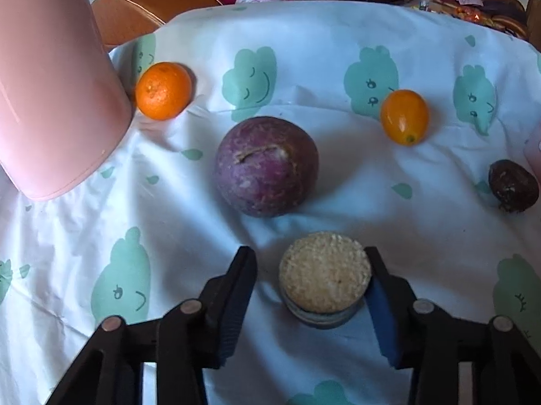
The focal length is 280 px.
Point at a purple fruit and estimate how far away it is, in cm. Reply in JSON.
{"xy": [266, 166], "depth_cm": 11.1}
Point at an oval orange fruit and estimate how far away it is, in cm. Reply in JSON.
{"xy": [404, 116], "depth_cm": 16.5}
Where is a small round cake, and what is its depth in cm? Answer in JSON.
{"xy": [324, 278], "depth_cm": 10.0}
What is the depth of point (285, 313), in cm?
11.0
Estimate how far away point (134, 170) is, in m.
0.154
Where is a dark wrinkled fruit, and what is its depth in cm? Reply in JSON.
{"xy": [514, 185], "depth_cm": 13.3}
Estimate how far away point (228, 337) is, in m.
0.075
